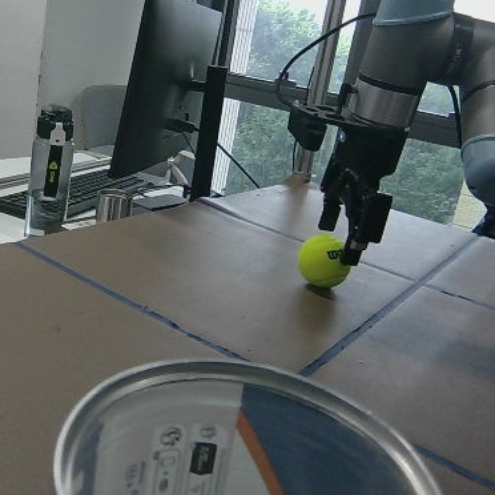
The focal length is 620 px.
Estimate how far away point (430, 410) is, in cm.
54.9
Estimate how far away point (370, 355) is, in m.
0.632
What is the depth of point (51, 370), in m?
0.520
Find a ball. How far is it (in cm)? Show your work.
Location: (318, 260)
Endpoints: (315, 235), (329, 287)
Size in pixels = √((329 - 315)² + (287 - 235)²) = 54 px
True size ≈ 6.7 cm
Depth = focal length · true size / size in pixels = 620 · 6.7 / 54 = 76.9 cm
